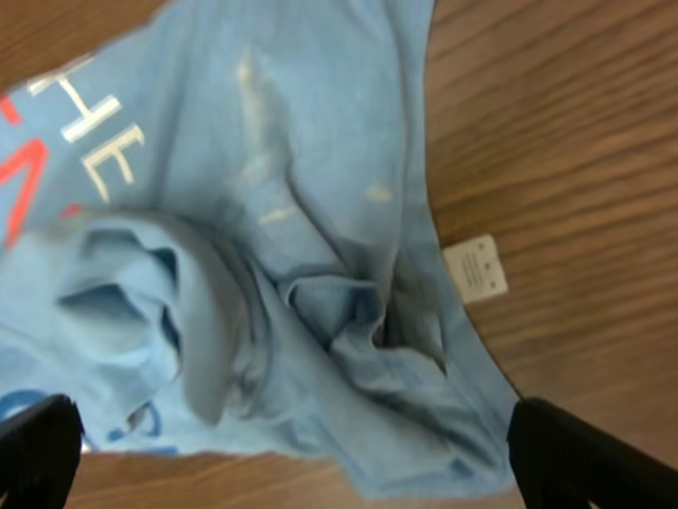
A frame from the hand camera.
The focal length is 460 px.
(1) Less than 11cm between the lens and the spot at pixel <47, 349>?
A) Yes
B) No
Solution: B)
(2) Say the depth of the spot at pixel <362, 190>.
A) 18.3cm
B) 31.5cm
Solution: A)
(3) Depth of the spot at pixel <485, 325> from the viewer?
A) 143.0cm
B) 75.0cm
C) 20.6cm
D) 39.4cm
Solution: C)
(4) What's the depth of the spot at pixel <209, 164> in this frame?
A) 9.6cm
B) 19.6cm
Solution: B)
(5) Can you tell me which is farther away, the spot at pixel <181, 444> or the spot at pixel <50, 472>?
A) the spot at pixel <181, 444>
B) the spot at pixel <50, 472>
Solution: A)
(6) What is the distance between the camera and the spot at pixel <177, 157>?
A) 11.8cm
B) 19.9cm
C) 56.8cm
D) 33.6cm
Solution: B)
